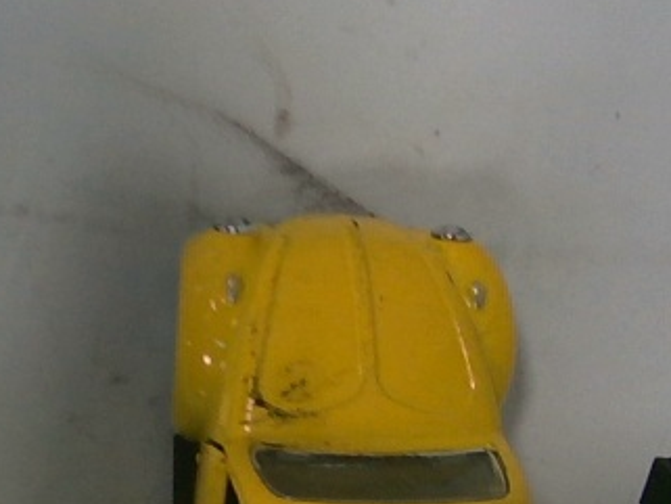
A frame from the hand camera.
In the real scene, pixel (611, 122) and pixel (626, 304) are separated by 1.4 inches, point to point.
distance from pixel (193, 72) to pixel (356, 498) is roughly 3.2 inches
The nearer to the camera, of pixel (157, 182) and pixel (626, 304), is pixel (157, 182).
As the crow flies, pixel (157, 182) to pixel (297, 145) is 1.0 inches.
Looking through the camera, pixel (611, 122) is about 6.6 inches away.
